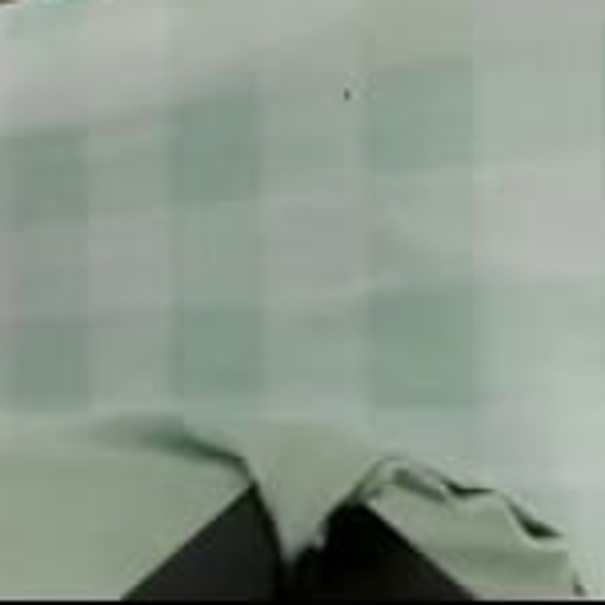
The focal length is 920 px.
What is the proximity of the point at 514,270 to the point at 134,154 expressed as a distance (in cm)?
15.8

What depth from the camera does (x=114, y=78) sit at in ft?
1.221

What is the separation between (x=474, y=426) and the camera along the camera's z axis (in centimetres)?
30.4

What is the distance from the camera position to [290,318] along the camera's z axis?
0.333 metres

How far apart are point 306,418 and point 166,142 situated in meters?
0.122

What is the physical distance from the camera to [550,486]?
0.293 meters

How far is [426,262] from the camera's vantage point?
314 mm

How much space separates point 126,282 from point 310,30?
120 mm

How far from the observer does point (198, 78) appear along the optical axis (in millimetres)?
356

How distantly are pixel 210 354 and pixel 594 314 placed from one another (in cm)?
13.9

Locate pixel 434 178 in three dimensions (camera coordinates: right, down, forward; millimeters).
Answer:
(45, -42, 315)

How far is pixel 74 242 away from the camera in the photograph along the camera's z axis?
37.4 centimetres

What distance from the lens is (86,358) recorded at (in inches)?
14.43

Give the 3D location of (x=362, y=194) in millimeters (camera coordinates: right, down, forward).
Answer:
(21, -38, 325)

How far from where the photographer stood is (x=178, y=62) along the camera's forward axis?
361mm

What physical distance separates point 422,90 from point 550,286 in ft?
0.267

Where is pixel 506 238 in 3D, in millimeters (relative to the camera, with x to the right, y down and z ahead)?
(67, -21, 304)

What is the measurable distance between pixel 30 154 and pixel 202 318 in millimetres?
110

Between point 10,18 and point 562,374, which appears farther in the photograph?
point 10,18
